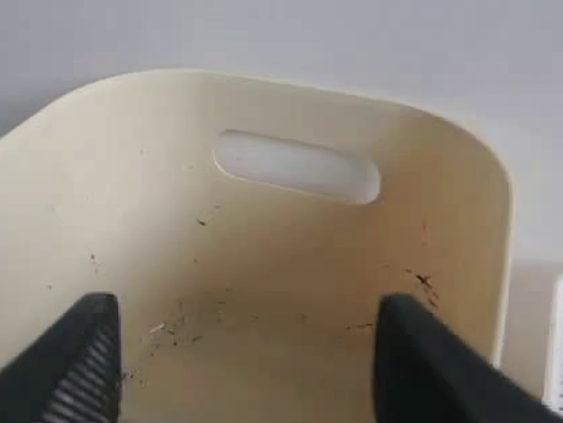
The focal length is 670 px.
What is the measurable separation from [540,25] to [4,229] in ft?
0.660

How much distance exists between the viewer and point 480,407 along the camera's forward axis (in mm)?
84

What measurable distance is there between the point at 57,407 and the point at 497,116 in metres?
0.204

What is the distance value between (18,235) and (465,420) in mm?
210

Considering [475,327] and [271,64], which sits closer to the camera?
[475,327]

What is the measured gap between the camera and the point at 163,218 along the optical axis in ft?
1.030

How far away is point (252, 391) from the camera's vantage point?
318 mm

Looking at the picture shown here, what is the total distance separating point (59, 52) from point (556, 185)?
22.3 centimetres

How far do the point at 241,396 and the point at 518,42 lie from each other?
0.193 m

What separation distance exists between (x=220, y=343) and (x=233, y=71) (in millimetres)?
138

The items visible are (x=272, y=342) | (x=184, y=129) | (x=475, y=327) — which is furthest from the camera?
(x=272, y=342)

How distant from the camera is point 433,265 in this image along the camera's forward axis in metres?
0.268

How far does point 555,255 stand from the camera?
0.273 meters

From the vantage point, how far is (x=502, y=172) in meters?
0.215

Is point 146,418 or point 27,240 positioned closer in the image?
point 27,240

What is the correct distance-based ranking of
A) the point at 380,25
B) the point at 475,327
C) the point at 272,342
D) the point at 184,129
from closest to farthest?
the point at 475,327
the point at 380,25
the point at 184,129
the point at 272,342

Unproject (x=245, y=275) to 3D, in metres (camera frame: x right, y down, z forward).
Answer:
(-0.018, 0.031, 0.332)

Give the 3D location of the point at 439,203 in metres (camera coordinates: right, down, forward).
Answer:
(0.058, -0.003, 0.252)

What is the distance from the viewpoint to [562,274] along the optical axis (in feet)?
0.850

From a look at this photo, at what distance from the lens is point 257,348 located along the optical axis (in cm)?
33.6

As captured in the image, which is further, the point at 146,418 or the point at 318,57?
the point at 146,418

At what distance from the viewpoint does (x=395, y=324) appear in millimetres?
108

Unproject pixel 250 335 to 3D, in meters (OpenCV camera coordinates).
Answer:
(-0.016, 0.062, 0.343)
